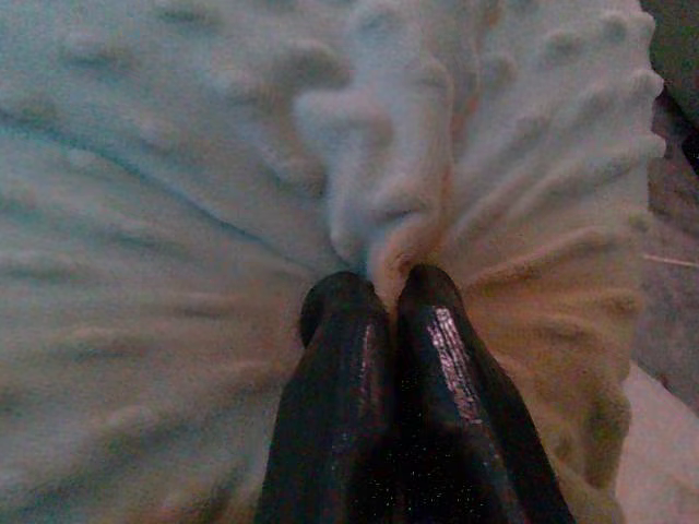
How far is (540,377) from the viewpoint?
0.107 meters

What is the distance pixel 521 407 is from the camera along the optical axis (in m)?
0.063

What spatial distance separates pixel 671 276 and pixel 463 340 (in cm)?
65.6

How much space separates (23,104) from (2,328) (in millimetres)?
41

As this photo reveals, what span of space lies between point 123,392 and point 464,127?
0.303 feet

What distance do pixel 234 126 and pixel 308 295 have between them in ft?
0.123

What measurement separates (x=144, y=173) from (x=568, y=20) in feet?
0.364

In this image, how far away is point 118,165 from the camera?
0.286 feet

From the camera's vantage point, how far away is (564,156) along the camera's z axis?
0.113 meters

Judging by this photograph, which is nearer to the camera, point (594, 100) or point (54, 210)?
point (54, 210)

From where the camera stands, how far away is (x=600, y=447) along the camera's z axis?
0.105 meters

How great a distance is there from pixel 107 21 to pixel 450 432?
9.1 centimetres

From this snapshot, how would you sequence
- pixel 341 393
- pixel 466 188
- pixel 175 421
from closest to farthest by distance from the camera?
pixel 341 393 → pixel 175 421 → pixel 466 188

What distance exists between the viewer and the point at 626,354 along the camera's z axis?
0.370 feet

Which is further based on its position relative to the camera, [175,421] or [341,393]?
[175,421]

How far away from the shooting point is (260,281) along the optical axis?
0.095 meters

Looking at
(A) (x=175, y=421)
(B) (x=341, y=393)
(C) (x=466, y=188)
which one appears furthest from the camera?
(C) (x=466, y=188)

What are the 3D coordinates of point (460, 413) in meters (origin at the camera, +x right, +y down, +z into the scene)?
(0.015, 0.020, 0.058)

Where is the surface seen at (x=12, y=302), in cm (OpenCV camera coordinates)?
(-5.9, 0.7, 7.7)

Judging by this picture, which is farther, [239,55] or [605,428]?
[605,428]

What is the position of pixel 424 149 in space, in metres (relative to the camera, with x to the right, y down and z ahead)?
(0.015, -0.023, 0.089)

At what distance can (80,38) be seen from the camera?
0.263 ft

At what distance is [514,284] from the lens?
109mm
